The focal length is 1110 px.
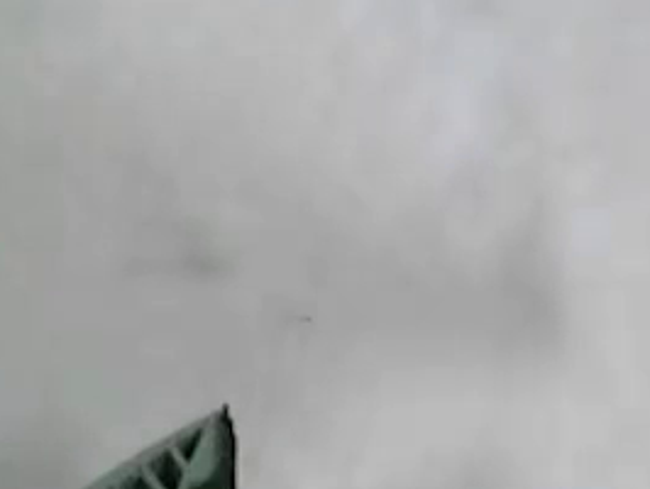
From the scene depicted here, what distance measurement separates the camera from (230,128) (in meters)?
0.135

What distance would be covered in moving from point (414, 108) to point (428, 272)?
2.0 cm

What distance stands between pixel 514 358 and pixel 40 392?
0.194ft

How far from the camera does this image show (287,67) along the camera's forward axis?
0.134 meters

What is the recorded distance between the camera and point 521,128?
13.4cm

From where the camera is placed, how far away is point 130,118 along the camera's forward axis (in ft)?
0.445

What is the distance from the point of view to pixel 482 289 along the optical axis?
136mm

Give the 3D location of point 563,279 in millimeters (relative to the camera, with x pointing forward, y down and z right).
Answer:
(135, 4, 29)

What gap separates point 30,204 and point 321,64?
0.040 meters

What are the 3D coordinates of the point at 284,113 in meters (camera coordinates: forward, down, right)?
(0.135, -0.016, -0.005)

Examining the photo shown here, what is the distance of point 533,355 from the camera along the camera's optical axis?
0.136 m

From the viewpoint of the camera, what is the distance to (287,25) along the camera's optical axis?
0.134 meters

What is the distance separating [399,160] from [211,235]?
0.081ft

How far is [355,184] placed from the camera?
13.5 centimetres

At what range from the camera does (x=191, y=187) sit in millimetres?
136

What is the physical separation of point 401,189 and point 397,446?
3.2 centimetres

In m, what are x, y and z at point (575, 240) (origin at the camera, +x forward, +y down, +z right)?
(0.135, 0.000, 0.030)

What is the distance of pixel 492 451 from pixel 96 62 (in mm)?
68
